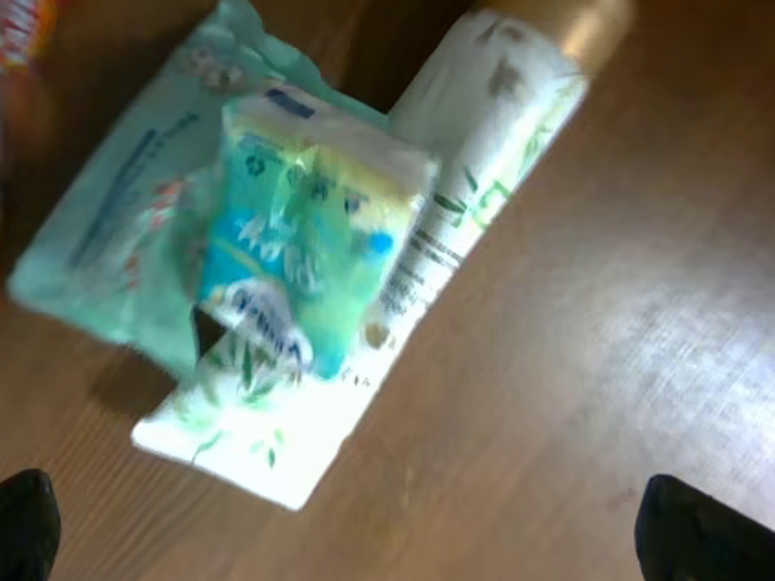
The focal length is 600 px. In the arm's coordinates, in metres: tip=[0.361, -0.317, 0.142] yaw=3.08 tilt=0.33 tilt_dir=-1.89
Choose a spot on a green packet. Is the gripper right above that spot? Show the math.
Green packet: pixel (107, 268)
Spot straight below the gripper: (320, 371)
Gap right in the image ≈ -0.070 m
Gap up in the image ≈ 0.029 m
Image right, in the arm's axes = (cos(yaw), sin(yaw)) = (cos(3.08), sin(3.08)) = (-0.998, 0.062)
Image up, in the arm's axes = (-sin(yaw), cos(yaw)) = (-0.062, -0.998)
Move = gap right × image right + gap up × image up = -0.070 × (-0.998, 0.062) + 0.029 × (-0.062, -0.998) = (0.068, -0.033) m
New position = tip + move = (0.361, -0.317) + (0.068, -0.033) = (0.429, -0.350) m
Length of the move = √(0.068² + (-0.033)²) = 0.076 m
Lined up (within 0.02 m)? 0.076 ≥ 0.02, so no
